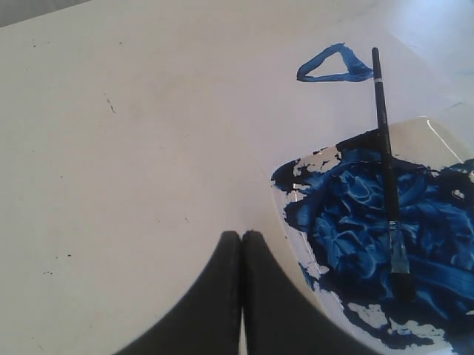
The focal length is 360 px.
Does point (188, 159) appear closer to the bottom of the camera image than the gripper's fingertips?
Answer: No.
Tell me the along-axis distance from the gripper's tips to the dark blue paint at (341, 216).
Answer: 23.7 centimetres.
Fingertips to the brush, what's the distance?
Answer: 28.0 centimetres.
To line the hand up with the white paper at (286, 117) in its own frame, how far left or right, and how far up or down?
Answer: 6.5 centimetres to the right, 4.2 centimetres down.
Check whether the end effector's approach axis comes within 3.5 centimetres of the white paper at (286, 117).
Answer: No.
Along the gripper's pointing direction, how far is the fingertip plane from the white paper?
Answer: 36.2 centimetres.
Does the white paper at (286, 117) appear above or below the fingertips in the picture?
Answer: Above.
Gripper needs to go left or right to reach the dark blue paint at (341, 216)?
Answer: Right.
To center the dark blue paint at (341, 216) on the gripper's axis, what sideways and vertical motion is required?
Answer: 10.9 centimetres to the right, 11.6 centimetres down.
